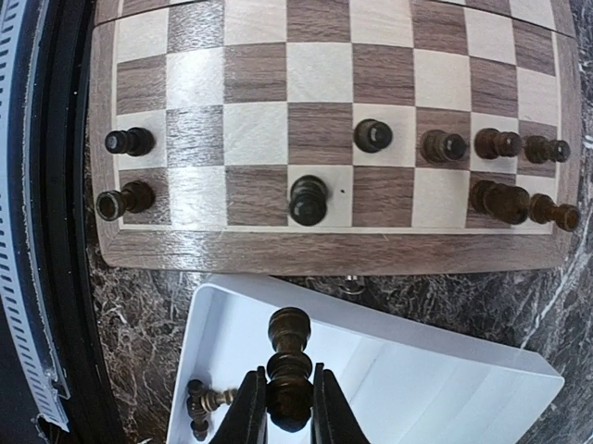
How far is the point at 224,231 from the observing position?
0.515 feet

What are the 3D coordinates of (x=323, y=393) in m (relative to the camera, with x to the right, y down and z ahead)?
(0.009, 0.043, 0.072)

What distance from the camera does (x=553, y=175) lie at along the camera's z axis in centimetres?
13.6

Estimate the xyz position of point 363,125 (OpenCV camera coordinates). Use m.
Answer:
(0.032, -0.042, 0.128)

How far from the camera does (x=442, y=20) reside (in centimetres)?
12.3

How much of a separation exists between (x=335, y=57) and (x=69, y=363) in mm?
314

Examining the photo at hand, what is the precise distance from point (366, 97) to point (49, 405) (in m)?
0.410

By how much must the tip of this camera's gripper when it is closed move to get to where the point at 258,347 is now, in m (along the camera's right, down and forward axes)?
(-0.019, 0.030, 0.103)

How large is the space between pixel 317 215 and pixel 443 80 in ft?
0.319

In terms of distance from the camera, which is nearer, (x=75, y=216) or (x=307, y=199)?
(x=307, y=199)

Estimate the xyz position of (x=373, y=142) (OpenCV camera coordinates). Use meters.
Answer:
(0.033, -0.031, 0.118)

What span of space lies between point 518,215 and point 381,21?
4.26 inches

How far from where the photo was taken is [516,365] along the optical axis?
15.5 centimetres

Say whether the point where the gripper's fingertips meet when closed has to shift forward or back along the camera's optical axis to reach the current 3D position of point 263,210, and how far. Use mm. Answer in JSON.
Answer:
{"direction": "forward", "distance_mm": 59}

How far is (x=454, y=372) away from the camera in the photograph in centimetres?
19.1

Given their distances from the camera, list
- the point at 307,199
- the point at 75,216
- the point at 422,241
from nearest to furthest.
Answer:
the point at 307,199
the point at 422,241
the point at 75,216

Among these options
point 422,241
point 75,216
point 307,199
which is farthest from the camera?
point 75,216

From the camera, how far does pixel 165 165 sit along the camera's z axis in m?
0.151

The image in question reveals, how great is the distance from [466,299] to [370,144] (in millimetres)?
133

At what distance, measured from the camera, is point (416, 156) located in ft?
0.464

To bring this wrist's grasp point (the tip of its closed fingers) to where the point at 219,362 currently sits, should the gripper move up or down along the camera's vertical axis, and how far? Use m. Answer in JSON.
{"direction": "down", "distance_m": 0.045}

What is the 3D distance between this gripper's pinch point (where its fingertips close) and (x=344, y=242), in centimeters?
7.8

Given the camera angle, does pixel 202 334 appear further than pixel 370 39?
Yes

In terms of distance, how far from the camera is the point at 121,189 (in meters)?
0.155

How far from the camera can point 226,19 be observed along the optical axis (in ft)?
0.432

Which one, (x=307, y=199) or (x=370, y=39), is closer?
(x=307, y=199)
